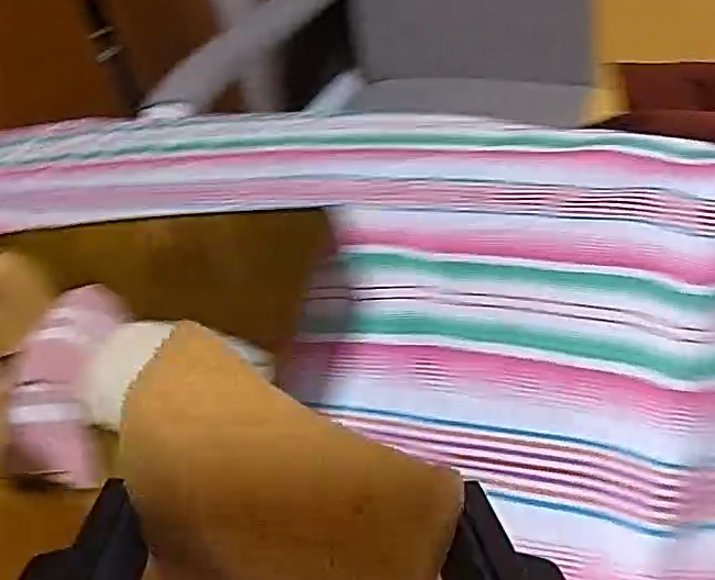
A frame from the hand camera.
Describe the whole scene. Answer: A white cloth with pink, green and blue stripes covers much of the view, with a brown surface showing at the left. An orange-tan object sits between the black gripper fingers, with a pink-and-white item to its left. Behind the cloth are a grey chair-like object and some brown and yellow areas.
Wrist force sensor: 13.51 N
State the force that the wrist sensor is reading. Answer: The wrist force sensor reads 13.51 N.
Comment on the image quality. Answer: Blurry, with visible motion blur.
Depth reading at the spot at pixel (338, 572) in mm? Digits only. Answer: 91
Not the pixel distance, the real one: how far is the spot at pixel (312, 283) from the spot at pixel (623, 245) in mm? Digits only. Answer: 171
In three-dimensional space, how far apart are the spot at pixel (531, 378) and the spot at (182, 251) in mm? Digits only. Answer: 200
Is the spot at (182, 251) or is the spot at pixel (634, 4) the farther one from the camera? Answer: spot at pixel (634, 4)
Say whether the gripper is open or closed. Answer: The gripper is open, with its two black fingers apart on either side of an orange-tan object.
